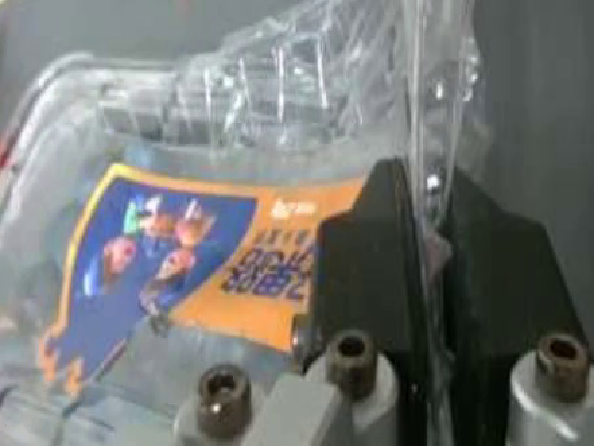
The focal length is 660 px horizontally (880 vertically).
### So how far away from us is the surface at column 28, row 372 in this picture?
0.226 meters

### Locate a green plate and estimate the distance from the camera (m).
I can't find the green plate in this picture.

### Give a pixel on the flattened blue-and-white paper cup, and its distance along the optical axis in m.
There isn't a flattened blue-and-white paper cup in this view.

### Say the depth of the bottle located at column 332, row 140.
There isn't a bottle in this view.

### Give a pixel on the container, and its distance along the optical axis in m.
column 255, row 82, 0.200 meters

